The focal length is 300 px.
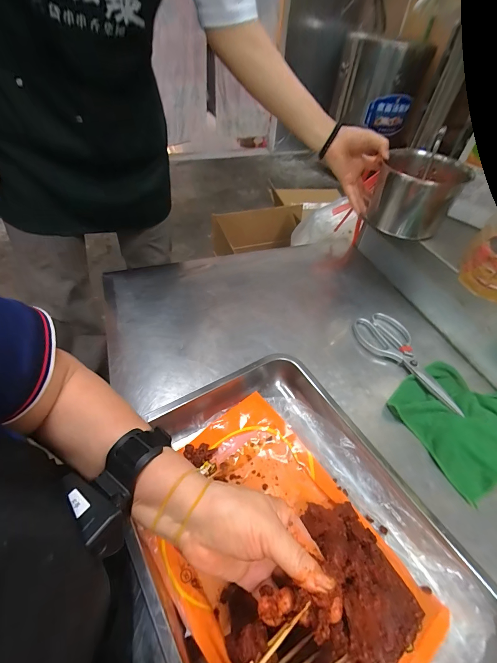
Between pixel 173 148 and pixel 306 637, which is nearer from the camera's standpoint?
pixel 306 637

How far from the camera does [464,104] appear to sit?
516 millimetres

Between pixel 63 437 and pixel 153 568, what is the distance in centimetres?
15.6

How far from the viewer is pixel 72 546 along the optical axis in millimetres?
194

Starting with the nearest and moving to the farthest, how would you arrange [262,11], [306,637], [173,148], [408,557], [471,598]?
[306,637]
[471,598]
[408,557]
[262,11]
[173,148]

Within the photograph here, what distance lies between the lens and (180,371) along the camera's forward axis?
1.576 ft

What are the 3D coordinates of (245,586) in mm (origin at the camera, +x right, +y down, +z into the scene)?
(-2, 203, 240)

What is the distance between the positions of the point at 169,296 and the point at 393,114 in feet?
7.672

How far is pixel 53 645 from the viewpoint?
6.64 inches

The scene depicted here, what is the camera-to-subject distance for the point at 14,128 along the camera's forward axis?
0.639 metres

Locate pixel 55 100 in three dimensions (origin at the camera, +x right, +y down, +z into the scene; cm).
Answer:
(-36.9, -44.0, 57.5)

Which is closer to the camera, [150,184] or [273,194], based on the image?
[150,184]

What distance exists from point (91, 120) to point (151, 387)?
541 millimetres

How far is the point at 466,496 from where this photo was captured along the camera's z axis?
1.293ft

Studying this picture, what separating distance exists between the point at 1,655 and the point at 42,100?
78.8 cm

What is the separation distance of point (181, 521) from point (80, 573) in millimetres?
68

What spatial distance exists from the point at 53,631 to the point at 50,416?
14.9 cm

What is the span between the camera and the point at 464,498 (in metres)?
0.394

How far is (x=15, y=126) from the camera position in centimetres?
63.6

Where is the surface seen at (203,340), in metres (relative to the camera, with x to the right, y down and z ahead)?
(-0.079, 0.016, 0.529)

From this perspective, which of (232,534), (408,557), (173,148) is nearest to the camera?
(232,534)

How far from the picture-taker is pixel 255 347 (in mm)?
528
